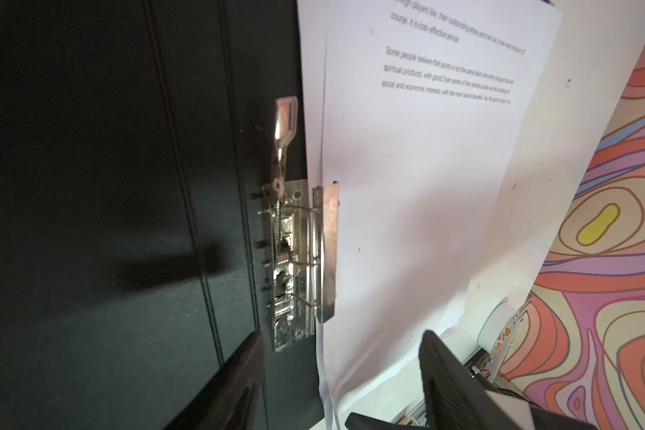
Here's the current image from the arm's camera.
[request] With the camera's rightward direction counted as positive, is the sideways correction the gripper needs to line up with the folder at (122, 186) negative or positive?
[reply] negative
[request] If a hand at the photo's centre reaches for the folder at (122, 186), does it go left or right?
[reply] left
